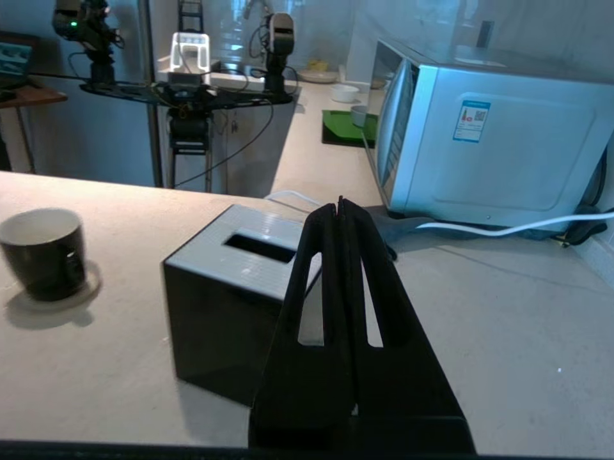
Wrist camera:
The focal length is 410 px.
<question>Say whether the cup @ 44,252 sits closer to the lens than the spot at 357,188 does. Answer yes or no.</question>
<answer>Yes.</answer>
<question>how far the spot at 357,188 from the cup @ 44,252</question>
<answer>Somewhere around 617 millimeters.</answer>
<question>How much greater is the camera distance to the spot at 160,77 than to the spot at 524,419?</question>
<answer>Around 1345 millimeters, I think.</answer>
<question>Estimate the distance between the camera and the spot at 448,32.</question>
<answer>Close to 1672 millimeters.</answer>
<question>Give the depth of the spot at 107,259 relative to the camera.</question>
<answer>Looks like 604 millimeters.</answer>
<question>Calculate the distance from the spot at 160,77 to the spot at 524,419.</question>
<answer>That's roughly 1809 millimeters.</answer>
